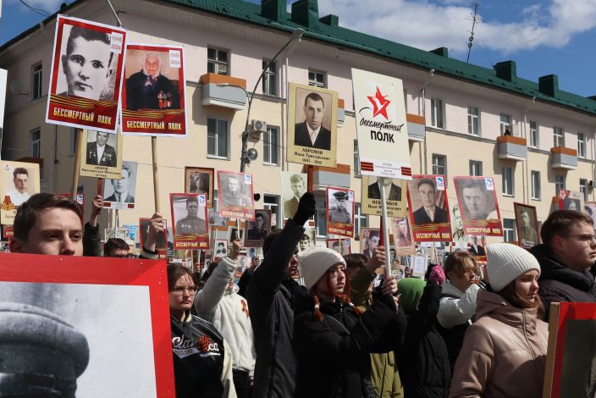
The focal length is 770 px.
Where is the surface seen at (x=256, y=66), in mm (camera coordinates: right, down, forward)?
(-1813, -5664, 33010)

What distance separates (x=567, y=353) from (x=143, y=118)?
602 cm

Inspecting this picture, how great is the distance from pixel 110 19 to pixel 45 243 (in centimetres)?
2809

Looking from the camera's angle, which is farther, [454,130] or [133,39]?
[454,130]

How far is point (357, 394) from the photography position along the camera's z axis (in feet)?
13.5

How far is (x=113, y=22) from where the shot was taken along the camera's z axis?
96.3 ft

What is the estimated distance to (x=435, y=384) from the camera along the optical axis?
599 cm

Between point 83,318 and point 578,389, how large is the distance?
2355 mm

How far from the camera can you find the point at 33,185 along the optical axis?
1657 cm

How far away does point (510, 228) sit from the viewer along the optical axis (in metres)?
42.8

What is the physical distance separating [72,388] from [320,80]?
33861 mm

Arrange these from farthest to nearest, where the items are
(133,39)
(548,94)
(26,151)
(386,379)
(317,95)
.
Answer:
(548,94), (26,151), (133,39), (317,95), (386,379)

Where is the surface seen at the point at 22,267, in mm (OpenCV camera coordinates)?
(-755, 186, 2040)

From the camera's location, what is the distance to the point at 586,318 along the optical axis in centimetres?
351

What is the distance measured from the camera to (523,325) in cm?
370

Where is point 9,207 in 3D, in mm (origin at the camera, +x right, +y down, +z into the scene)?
(-6545, 173, 16928)

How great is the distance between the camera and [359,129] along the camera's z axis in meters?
7.54

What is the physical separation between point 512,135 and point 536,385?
42456mm

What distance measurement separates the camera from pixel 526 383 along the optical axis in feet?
11.7

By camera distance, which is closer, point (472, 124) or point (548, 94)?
point (472, 124)

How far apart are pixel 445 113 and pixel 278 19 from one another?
10512 mm

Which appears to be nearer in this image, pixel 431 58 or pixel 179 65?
pixel 179 65

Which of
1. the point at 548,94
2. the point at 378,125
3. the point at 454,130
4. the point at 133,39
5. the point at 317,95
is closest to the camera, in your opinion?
the point at 378,125
